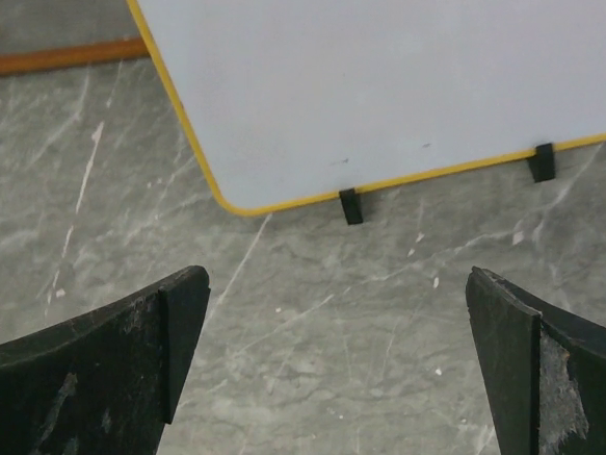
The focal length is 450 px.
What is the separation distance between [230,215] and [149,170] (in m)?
0.10

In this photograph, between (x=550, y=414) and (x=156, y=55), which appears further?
(x=156, y=55)

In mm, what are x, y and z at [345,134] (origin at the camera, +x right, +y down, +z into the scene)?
(33, -70, 340)

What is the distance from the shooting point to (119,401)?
10.1 centimetres

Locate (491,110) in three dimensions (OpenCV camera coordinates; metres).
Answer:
(0.141, -0.087, 0.322)

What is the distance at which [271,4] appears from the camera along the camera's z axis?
0.29m

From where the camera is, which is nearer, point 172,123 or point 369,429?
point 369,429

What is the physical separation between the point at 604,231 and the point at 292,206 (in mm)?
252

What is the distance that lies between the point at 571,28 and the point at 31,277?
0.49 m

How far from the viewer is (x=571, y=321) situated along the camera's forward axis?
90 millimetres

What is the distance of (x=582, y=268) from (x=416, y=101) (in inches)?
7.17

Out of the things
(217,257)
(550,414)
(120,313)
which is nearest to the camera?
(550,414)

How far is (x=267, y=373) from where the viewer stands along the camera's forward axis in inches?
14.06

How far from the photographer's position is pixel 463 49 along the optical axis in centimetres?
29.9

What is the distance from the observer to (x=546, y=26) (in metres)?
0.29

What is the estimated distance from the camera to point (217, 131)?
1.127 feet

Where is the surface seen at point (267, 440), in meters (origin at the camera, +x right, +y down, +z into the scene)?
(-0.025, 0.158, 0.340)

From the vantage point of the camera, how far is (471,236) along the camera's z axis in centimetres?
35.6

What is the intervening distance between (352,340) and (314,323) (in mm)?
34

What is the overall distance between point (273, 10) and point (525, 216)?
24.6 centimetres

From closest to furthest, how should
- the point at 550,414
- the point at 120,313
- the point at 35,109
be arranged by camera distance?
1. the point at 550,414
2. the point at 120,313
3. the point at 35,109

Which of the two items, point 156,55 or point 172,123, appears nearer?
point 156,55

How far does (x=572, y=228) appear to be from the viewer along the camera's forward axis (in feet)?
1.11
